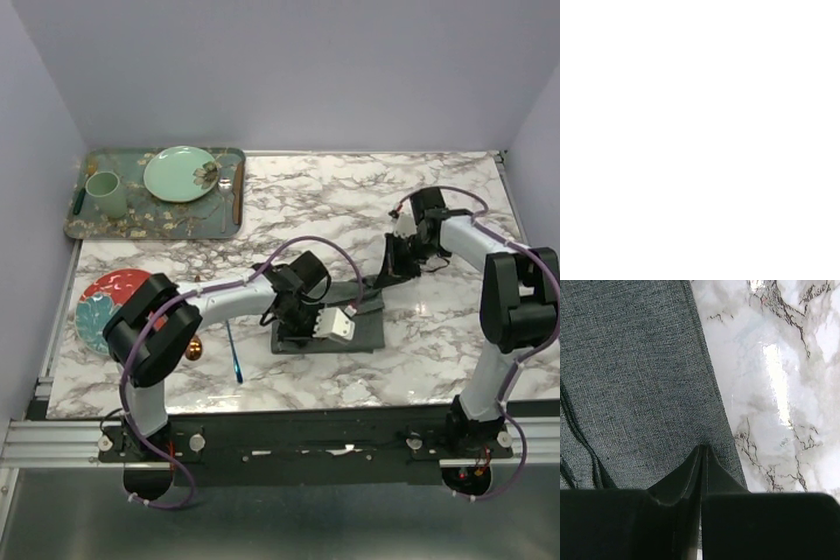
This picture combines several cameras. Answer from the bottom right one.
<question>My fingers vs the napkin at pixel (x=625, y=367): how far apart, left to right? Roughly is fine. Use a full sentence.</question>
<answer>The TCP must translate sideways to align with the napkin at pixel (x=625, y=367), by 2 in left.</answer>
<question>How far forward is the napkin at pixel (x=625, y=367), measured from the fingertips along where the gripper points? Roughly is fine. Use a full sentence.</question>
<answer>The approach-axis offset between the TCP and the napkin at pixel (x=625, y=367) is 1 in.</answer>
